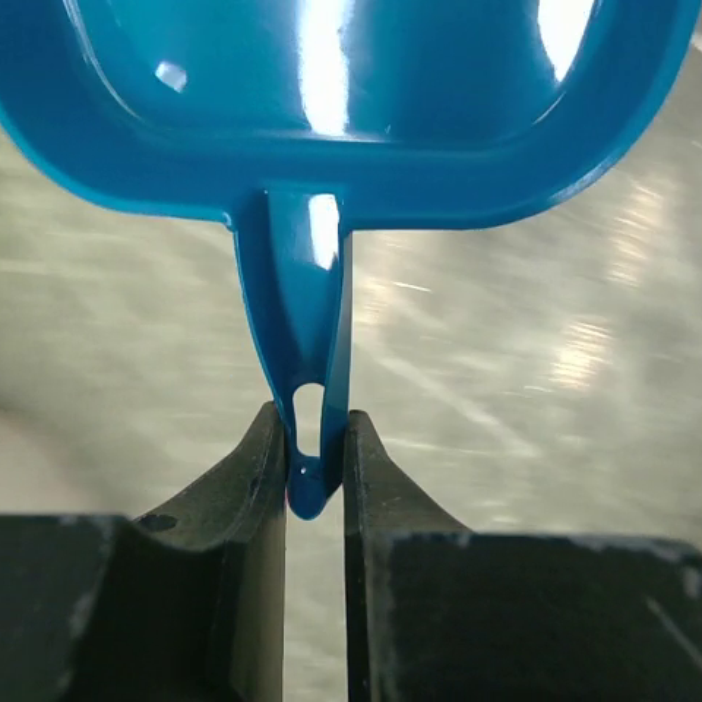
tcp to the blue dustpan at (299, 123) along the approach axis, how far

2.0 centimetres

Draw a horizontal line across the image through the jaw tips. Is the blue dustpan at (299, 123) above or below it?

above

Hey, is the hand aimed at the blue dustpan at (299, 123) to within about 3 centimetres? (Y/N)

N

